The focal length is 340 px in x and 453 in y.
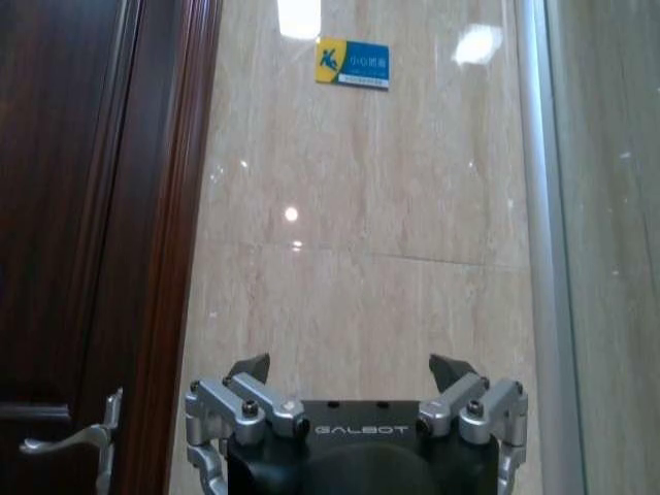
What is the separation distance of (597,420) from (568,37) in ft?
1.47

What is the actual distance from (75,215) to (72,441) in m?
0.28

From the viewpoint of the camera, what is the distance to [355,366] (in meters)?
0.47

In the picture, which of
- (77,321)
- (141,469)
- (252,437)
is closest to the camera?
(252,437)

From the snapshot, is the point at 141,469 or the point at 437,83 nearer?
the point at 141,469

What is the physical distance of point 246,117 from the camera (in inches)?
20.60

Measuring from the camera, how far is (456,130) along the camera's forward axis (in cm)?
55.0

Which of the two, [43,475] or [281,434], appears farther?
[43,475]

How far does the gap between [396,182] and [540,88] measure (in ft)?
0.87

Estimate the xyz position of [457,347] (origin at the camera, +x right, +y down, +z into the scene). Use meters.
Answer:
(0.179, 0.104, 0.485)

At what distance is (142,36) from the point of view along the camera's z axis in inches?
25.02

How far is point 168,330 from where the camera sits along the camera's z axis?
44.0 centimetres

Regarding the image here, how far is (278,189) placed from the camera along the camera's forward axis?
508 millimetres

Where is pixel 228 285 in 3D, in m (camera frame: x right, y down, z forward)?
(-0.150, 0.036, 0.477)

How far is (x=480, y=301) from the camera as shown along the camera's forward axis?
50.1 centimetres

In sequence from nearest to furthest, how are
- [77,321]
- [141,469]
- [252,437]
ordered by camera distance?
[252,437]
[141,469]
[77,321]

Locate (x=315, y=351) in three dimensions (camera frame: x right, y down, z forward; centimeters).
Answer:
(-2.6, 10.4, 46.9)

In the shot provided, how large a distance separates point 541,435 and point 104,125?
80.6cm

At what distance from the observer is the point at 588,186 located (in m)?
0.50

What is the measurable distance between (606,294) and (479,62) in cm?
34.0

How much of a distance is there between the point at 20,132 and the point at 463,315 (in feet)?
2.60

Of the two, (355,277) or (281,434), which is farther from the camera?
(355,277)

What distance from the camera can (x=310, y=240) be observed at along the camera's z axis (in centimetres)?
49.8
